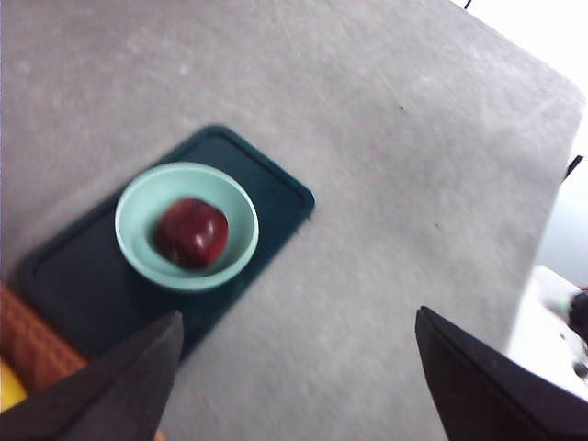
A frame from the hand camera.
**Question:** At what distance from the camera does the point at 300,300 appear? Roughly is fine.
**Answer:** 42 cm

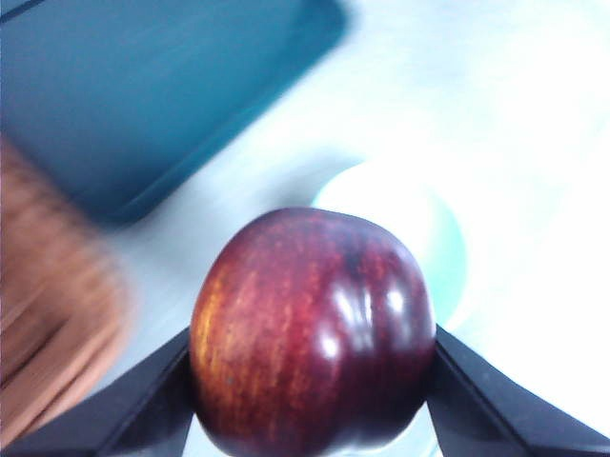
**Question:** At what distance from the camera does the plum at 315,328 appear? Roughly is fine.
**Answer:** 8 cm

